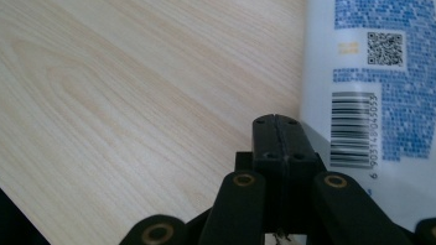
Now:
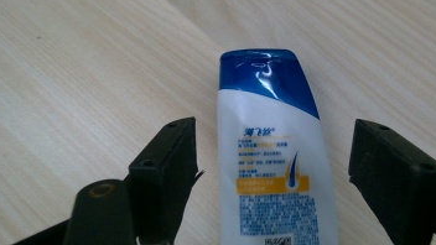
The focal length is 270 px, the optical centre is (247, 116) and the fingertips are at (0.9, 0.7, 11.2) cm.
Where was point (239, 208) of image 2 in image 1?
[335, 1]
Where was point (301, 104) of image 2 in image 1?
out of view
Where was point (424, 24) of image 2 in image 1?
out of view
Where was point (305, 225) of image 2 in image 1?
[421, 27]
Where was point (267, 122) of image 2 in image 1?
out of view
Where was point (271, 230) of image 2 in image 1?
[376, 24]
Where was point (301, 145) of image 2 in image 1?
out of view
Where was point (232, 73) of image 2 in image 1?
out of view
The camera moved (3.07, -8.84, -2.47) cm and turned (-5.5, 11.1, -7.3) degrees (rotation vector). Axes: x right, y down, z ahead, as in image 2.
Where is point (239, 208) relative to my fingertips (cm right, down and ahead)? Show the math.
In image 1: (335, 1)
Lens distortion: small
Without the rotation = (335, 1) rotated by (5.5, -11.1, 7.3) degrees = (298, -15)
Parallax in y = -15 - 208 = -223 px
Pixels from centre = -15 - 116 = -131 px
Depth = (focal length * move down - pixels from centre * move ahead) / parallax = (270 * (-8.84) - (-131) * (-2.47)) / (-223) = (-2386.8 - 323.57) / (-223) = -2710.37 / (-223) = 12.2 cm
Right of the camera = (x - centre x) * depth / focal length = (239 - 247) * 12.2 / 270 = -0.4 cm
Down from the camera = (y - centre y) * depth / focal length = (208 - 116) * 12.2 / 270 = 4.2 cm
Offset = (right, down, depth) - fingertips = (-0.4, 4.2, 12.2) - (0.9, 0.7, 11.2) = (-1.3, 3.5, 1.0) cm
Between the fingers? no
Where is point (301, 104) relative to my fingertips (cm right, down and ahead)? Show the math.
In image 1: out of view, so can't triangulate
Depth by eye ~ 13.3 cm
Right of the camera = (x - centre x) * depth / focal length = (301 - 247) * 13.3 / 270 = 2.7 cm
Down from the camera = (y - centre y) * depth / focal length = (104 - 116) * 13.3 / 270 = -0.6 cm
Offset = (right, down, depth) - fingertips = (2.7, -0.6, 13.3) - (0.9, 0.7, 11.2) = (1.8, -1.3, 2.1) cm
Between the fingers? no
